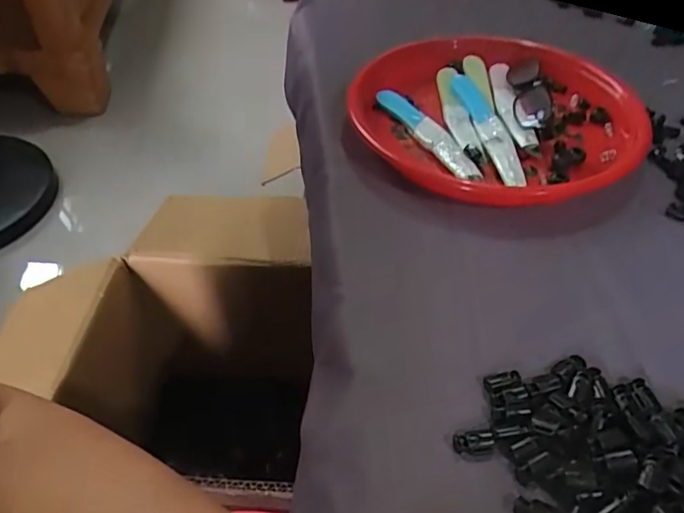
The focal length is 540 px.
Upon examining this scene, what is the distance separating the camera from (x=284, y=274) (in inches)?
27.57

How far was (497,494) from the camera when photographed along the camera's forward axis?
274 millimetres

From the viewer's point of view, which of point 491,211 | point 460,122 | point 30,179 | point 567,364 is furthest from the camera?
point 30,179

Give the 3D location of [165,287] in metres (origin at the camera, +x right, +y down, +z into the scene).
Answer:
(-0.236, 0.042, 0.727)

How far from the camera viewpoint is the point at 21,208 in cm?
117.5

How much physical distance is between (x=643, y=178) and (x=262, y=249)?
2.103 ft

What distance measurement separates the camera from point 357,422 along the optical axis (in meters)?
0.30

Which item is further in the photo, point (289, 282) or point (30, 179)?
point (30, 179)

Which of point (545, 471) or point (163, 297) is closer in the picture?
point (545, 471)

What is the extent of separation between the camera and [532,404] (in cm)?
30.2

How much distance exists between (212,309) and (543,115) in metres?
0.49

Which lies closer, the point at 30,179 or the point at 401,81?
the point at 401,81

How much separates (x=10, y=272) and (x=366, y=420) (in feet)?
3.91

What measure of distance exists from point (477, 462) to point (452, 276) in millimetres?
180

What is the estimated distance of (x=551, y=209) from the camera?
0.42 metres

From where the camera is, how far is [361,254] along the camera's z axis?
43.2cm

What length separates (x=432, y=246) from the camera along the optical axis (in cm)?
42.9

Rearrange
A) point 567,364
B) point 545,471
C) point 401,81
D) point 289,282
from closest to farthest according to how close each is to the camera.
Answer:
point 545,471 < point 567,364 < point 401,81 < point 289,282

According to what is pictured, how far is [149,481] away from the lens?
25.5 cm

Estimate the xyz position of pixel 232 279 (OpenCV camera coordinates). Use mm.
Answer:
(-143, 30, 710)

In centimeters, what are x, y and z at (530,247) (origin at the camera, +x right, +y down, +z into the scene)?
(14.8, -0.7, 42.9)

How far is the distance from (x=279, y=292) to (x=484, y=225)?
360 mm
